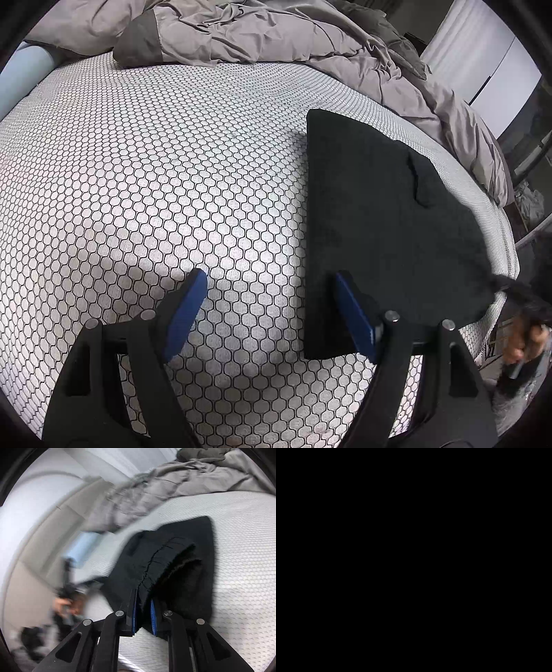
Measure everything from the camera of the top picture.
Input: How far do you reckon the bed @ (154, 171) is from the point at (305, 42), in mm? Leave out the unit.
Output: 556
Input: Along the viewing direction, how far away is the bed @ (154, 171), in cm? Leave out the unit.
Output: 16.7
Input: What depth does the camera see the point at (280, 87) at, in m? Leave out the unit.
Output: 0.358
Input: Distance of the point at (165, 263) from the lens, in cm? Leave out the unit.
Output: 13.2
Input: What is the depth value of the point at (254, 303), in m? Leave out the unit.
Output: 0.139
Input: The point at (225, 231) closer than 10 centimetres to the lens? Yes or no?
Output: No.
